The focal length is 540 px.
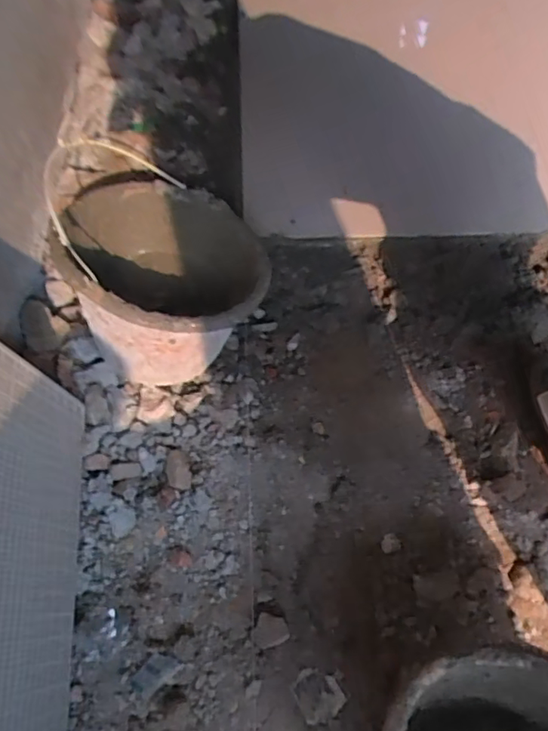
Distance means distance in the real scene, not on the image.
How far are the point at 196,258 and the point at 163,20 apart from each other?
910mm

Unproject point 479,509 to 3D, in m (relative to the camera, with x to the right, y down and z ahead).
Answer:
(0.288, 0.201, 0.761)

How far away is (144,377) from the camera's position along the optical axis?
2.585 feet

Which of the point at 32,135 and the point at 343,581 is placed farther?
the point at 32,135

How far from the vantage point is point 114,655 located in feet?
2.196

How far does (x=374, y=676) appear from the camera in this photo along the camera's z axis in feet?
2.207

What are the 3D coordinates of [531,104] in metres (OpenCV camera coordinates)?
(0.675, -0.683, 1.422)

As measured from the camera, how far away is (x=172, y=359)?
0.749 meters

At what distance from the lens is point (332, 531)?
75.0 cm

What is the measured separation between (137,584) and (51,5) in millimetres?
1092

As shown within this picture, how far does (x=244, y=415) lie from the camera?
2.729 feet

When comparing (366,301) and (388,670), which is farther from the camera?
(366,301)

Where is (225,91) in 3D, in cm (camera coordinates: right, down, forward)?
(-11.4, -64.0, 127.1)

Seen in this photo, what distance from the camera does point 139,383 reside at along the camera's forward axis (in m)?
0.806

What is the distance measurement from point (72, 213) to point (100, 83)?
0.597m

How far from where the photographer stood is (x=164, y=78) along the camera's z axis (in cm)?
122.5

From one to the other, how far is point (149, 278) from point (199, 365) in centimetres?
16.2

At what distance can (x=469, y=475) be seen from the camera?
799 mm

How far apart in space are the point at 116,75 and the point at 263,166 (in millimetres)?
609

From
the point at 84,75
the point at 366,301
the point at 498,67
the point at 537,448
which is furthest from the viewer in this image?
the point at 498,67

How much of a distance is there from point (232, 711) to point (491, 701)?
0.985 feet

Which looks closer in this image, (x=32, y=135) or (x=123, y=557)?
(x=123, y=557)

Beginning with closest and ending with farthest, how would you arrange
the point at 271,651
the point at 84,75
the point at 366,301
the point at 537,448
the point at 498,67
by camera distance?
the point at 271,651 < the point at 537,448 < the point at 366,301 < the point at 84,75 < the point at 498,67
